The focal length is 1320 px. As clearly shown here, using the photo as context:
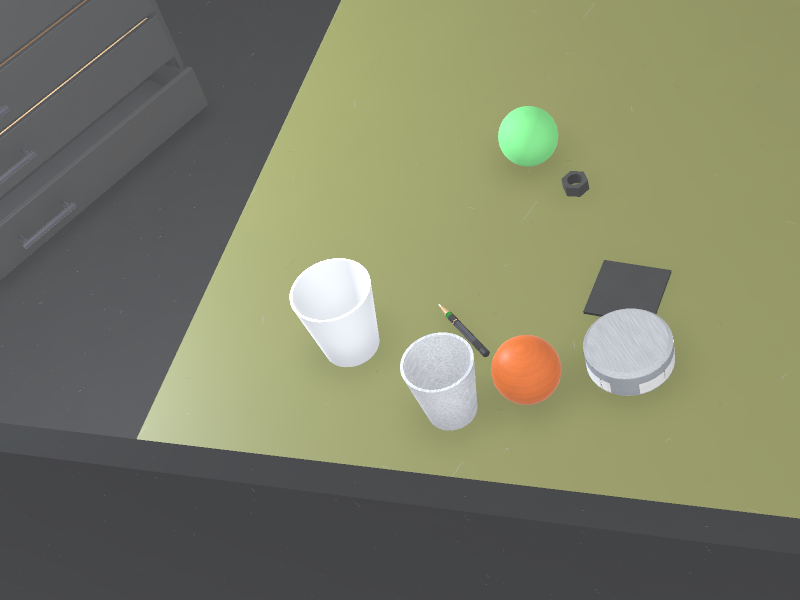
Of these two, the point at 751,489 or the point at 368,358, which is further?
the point at 368,358

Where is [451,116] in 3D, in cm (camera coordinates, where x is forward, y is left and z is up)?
(156.9, -6.1, 21.8)

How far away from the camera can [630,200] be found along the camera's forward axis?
1.416 meters

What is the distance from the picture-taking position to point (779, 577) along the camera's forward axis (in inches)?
26.06

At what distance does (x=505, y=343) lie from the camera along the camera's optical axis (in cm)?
125.1

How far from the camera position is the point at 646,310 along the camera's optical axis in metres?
1.310

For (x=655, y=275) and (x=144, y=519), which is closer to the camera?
(x=144, y=519)

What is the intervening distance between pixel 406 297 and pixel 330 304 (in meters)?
0.086

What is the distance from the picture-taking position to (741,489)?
1.162 meters

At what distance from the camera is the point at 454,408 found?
1239 mm

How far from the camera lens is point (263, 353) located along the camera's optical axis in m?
1.392

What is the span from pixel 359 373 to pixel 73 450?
1.901 feet

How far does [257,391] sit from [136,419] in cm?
91.0

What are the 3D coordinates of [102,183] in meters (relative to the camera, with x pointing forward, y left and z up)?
(2.585, 0.583, 0.228)

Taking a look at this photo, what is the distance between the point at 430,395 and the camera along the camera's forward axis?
1216 millimetres

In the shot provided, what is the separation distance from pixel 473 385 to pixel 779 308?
0.310 meters

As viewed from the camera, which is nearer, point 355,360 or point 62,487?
point 62,487
